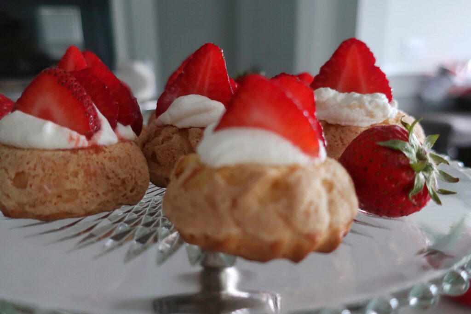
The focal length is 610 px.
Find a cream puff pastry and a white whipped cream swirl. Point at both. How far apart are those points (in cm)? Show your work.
Cream puff pastry: pixel (262, 178), depth ≈ 17.8 cm
White whipped cream swirl: pixel (250, 148), depth ≈ 18.3 cm
Gap across the image ≈ 1.0 cm
Depth gap = 18.3 − 17.8 = 0.5 cm
Total distance = √(gap across the image² + depth gap²) = √(1.0² + 0.5²) = 1.1 cm
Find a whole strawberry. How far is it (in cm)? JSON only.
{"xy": [394, 170], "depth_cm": 20.9}
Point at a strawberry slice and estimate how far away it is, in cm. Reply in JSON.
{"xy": [270, 113], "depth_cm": 18.3}
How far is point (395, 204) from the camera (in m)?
0.212
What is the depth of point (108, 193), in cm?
22.5
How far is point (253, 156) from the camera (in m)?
0.183
